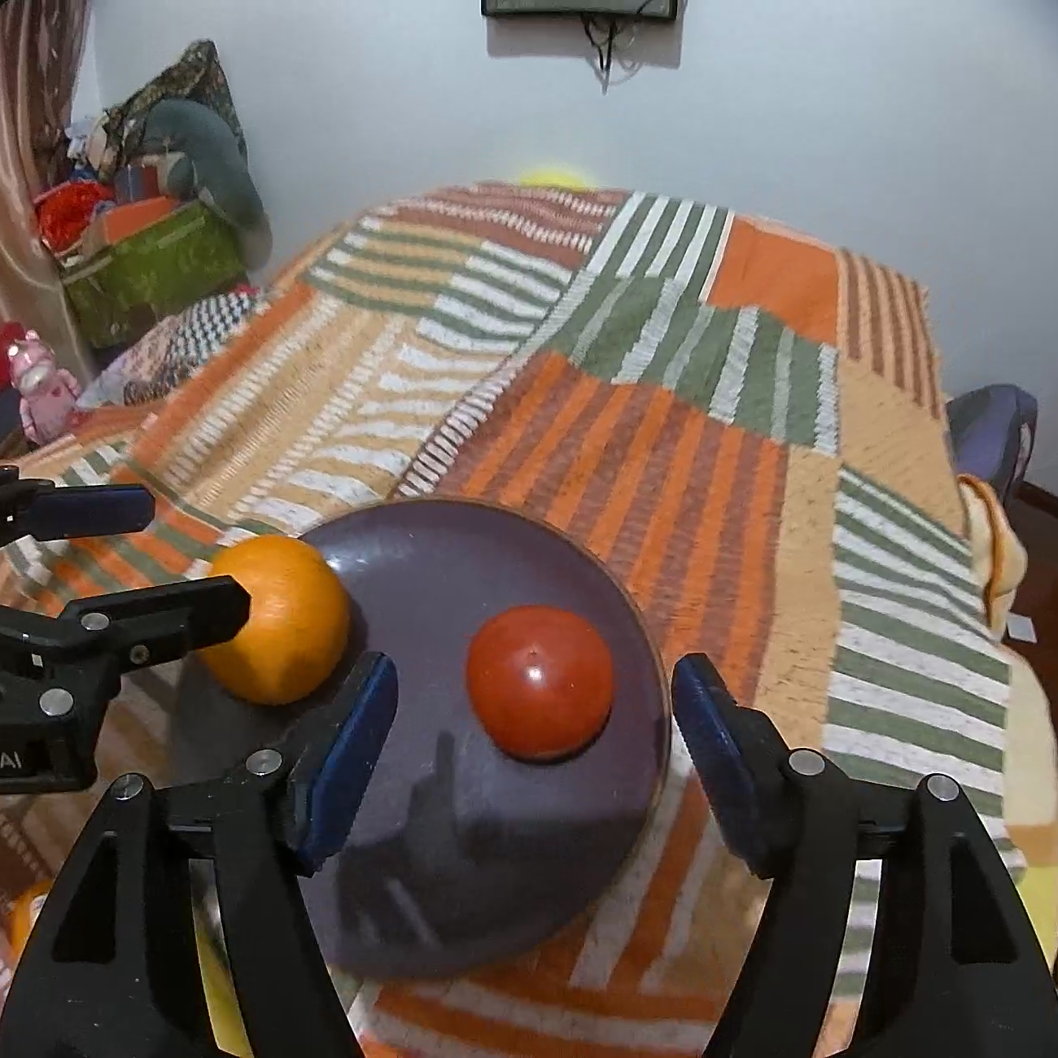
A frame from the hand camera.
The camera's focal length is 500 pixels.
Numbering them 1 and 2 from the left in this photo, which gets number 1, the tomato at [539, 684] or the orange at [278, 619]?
The orange.
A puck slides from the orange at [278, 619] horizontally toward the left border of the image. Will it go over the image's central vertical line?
No.
